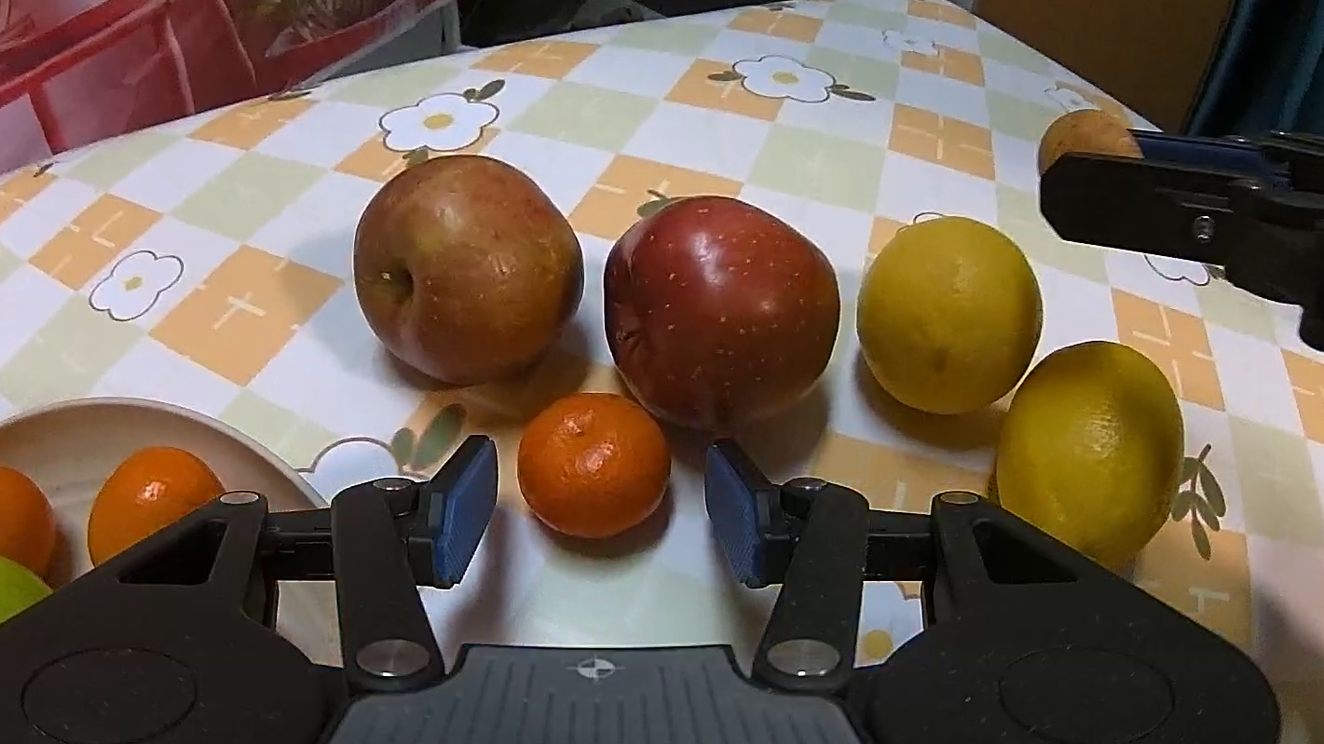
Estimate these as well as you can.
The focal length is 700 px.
**Question:** For a robot that picked up the brownish apple near (469, 270), which way would it carry it to reach the red apple near (722, 308), left or right in the frame?
**Answer:** right

**Question:** Given that the red apple near (722, 308) won't move, must the beige plate near (70, 447) go left or right to reach it?
**Answer:** right

**Question:** In the image, to move the beige plate near (70, 447) to the red apple near (722, 308), is the direction down or up?
**Answer:** up

**Question:** Considering only the vertical axis of the image, is the beige plate near (70, 447) down or up from the brownish apple near (469, 270)?
**Answer:** down

